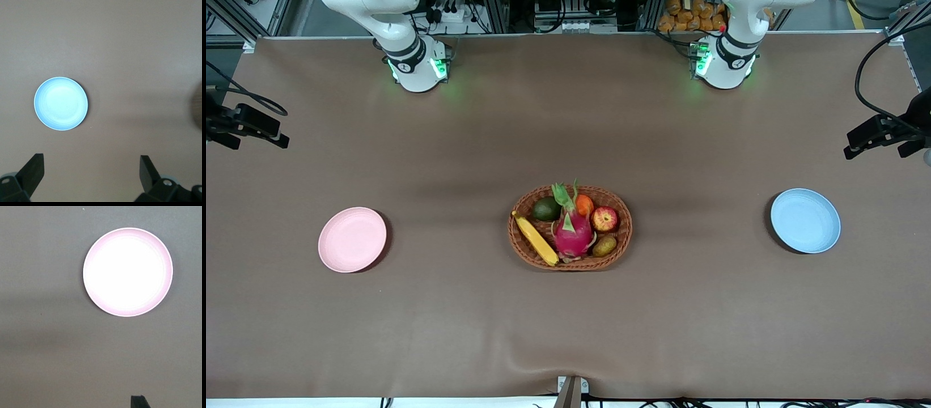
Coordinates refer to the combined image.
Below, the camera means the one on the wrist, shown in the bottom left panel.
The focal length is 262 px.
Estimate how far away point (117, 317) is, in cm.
61.9
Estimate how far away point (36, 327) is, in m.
0.639
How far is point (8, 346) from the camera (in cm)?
65.4
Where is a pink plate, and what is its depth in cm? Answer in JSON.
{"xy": [128, 271], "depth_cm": 58.9}
